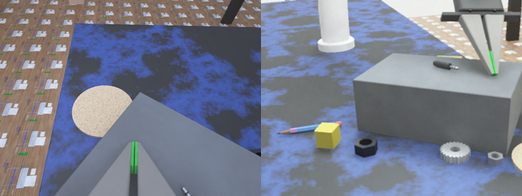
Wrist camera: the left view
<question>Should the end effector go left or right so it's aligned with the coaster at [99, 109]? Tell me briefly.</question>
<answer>Left, that's it.</answer>
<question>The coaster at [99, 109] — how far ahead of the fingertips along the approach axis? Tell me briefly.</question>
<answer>The coaster at [99, 109]: 4.3 inches.</answer>
